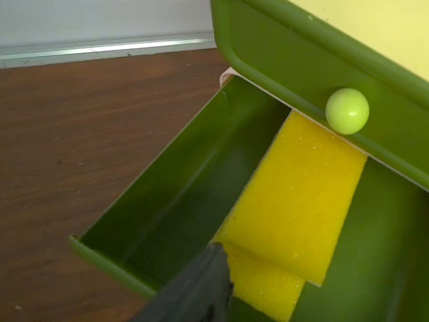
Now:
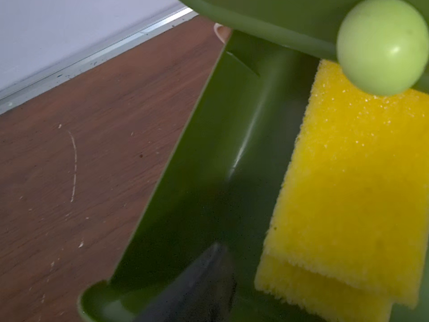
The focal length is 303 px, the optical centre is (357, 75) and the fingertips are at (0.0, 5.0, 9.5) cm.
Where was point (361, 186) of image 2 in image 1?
[300, 200]
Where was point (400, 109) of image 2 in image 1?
[334, 157]
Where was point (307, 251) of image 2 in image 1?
[255, 238]
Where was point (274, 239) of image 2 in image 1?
[231, 226]
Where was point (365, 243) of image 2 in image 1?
[296, 238]
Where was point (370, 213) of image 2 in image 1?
[303, 216]
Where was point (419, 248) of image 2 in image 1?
[331, 246]
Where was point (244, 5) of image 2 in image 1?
[274, 73]
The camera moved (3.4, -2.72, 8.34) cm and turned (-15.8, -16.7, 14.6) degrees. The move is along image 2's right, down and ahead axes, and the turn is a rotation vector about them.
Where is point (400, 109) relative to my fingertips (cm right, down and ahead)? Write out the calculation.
In image 1: (334, 157)
Lens distortion: small, but non-square pixels can throw off triangulation
Depth by eye ≈ 13.5 cm
Right of the camera = (x − centre x) × depth / focal length = (400 − 357) × 13.5 / 303 = 1.9 cm
Down from the camera = (y − centre y) × depth / focal length = (109 − 75) × 13.5 / 303 = 1.5 cm
Offset = (right, down, depth) − fingertips = (1.9, 1.5, 13.5) − (0.0, 5.0, 9.5) = (1.9, -3.5, 4.0) cm
Between the fingers? no
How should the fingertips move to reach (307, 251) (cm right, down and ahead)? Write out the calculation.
In image 1: (255, 238)
Lens distortion: small
Without the rotation = (255, 238) rotated by (15.8, 16.7, -14.6) degrees = (380, 146)
Shift in y = 146 − 251 = -105 px
Pixels from centre = 146 − 75 = 71 px
Depth = (focal length × move down − pixels from centre × move ahead) / shift = (303 × (-2.72) − 71 × 8.34) / (-105) = (-824.16 − 592.14) / (-105) = -1416.3 / (-105) = 13.5 cm
Right of the camera ≈ -2.2 cm
Down from the camera ≈ 7.3 cm
Offset = (right, down, depth) − fingertips = (-2.2, 7.3, 13.5) − (0.0, 5.0, 9.5) = (-2.2, 2.3, 4.0) cm
Between the fingers? no
